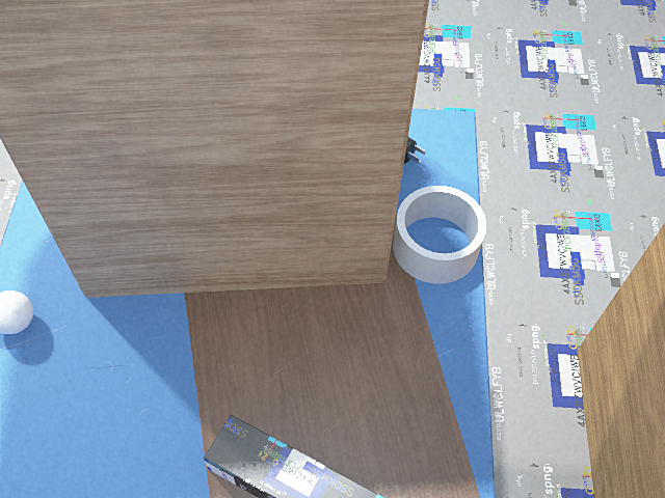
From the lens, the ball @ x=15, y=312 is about 75.1 centimetres away.
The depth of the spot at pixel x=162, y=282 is 78.6 centimetres.
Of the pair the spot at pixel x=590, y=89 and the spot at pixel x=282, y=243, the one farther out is the spot at pixel x=590, y=89.
